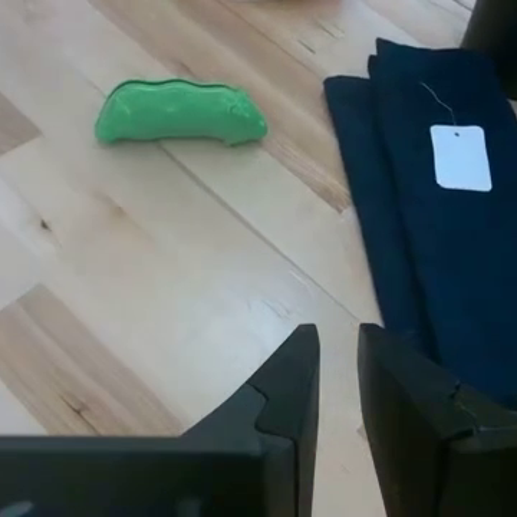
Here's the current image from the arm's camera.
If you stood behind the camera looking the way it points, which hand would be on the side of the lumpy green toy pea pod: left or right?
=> Left
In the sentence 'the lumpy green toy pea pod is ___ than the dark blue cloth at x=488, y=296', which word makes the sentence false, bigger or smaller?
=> Bigger
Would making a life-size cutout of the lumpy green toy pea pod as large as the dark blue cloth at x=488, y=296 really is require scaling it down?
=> No
